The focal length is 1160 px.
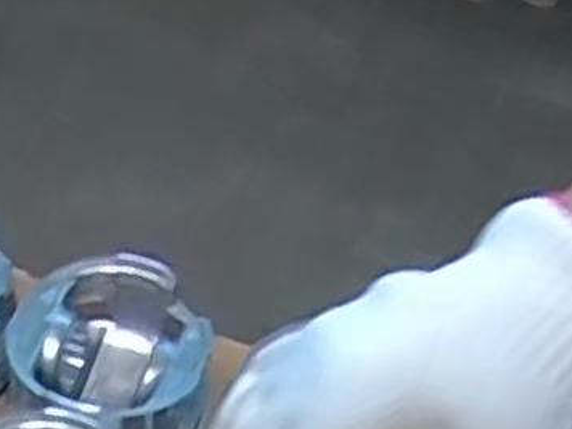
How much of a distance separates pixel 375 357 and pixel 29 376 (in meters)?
0.30

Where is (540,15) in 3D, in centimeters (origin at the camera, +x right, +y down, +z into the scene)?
(55.9, -43.8, 271.5)

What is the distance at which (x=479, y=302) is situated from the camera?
0.36 metres

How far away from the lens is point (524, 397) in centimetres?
34.5

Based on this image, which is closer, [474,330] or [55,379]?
[474,330]

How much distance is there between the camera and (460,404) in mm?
344

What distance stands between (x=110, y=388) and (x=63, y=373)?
1.76 inches

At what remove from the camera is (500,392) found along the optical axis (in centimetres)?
34.6

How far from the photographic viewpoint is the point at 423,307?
1.189ft

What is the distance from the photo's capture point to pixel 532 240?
1.173 feet

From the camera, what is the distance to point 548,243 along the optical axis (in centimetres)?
35.4

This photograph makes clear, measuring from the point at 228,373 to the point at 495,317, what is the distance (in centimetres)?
41.0

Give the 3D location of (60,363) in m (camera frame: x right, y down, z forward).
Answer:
(-0.127, 0.084, 0.643)

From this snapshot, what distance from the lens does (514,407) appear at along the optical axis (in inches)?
13.55

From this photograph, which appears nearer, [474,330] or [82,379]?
[474,330]

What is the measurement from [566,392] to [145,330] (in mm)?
377

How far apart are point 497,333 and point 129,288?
0.36 meters

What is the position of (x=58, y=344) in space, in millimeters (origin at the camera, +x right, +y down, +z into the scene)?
(-126, 72, 635)

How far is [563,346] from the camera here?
35.0 centimetres
